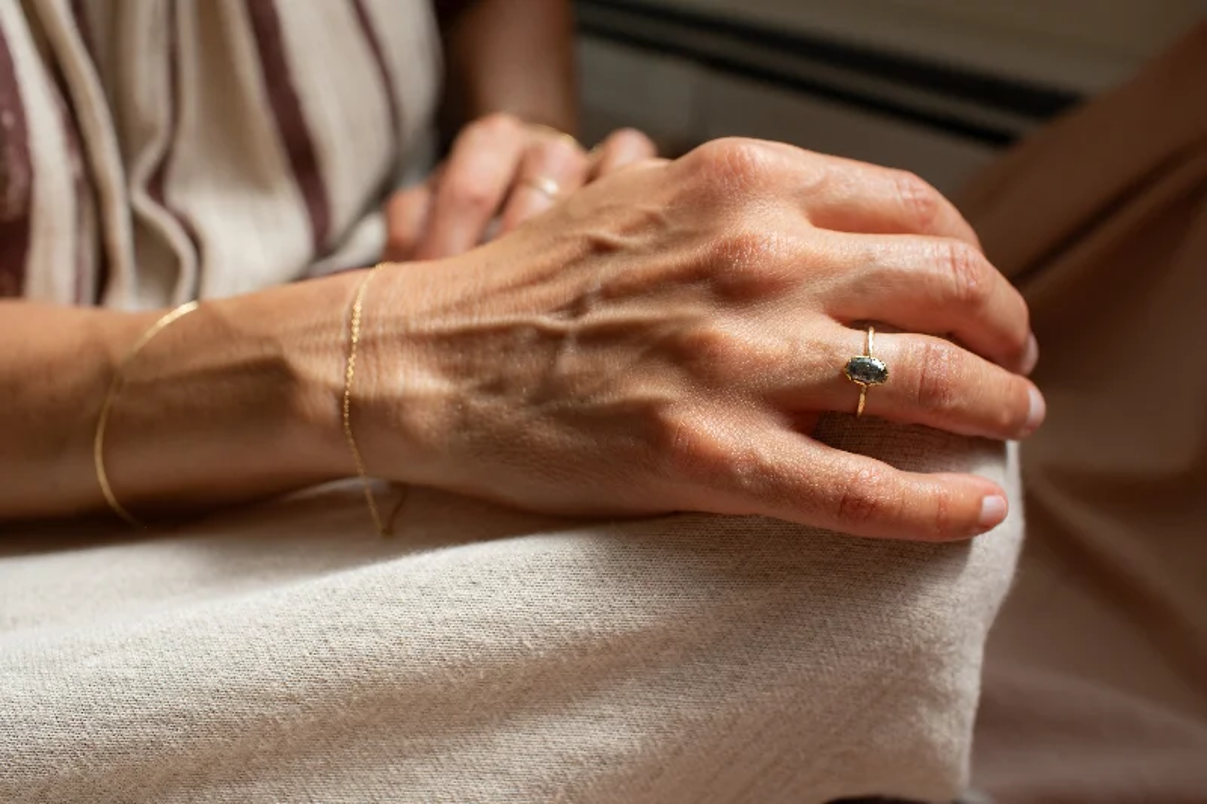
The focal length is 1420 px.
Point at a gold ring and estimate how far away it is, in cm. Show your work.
Location: (866, 371)
Edges: (860, 415), (872, 328)
Apparent size = sqrt((872 - 860)^2 + (415 - 328)^2) = 88 px
Physical size: about 2.0 cm
Depth = focal length * physical size / apparent size = 1420 * 2.0 / 88 = 32.3 cm
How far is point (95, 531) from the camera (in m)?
0.402
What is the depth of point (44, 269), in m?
0.409
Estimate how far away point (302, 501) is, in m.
0.388
